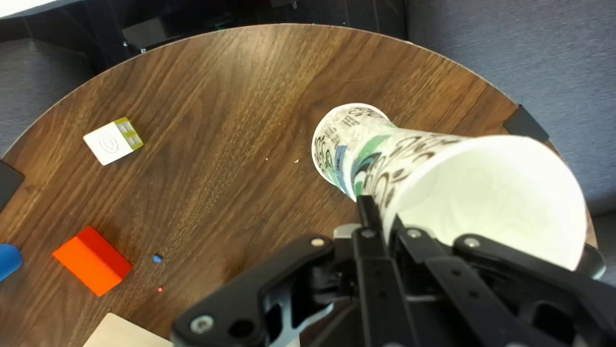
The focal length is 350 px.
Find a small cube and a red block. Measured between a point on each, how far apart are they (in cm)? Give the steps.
Small cube: at (113, 140), depth: about 30.6 cm
Red block: at (91, 260), depth: about 33.1 cm
Difference across the image: about 11.5 cm
Depth difference = 33.1 - 30.6 = 2.5 cm
Straight-line distance = sqrt(difference across the image^2 + depth difference^2) = sqrt(11.5^2 + 2.5^2) = 11.8 cm
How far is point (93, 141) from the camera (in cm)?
30.4
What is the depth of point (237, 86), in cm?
33.1
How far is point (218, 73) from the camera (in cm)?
32.6
